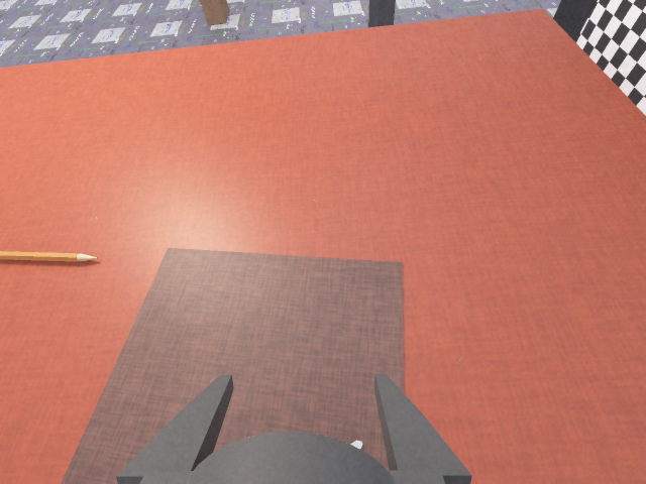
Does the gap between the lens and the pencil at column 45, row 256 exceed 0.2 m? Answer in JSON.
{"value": true}
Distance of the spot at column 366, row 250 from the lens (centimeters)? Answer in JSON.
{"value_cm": 33.0}
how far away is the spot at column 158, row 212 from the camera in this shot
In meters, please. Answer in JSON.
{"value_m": 0.384}
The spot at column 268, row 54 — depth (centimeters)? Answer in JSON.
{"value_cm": 57.2}
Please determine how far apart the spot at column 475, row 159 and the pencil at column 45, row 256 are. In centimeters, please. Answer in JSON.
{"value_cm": 50.4}
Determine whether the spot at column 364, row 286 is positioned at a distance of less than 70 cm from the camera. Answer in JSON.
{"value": true}
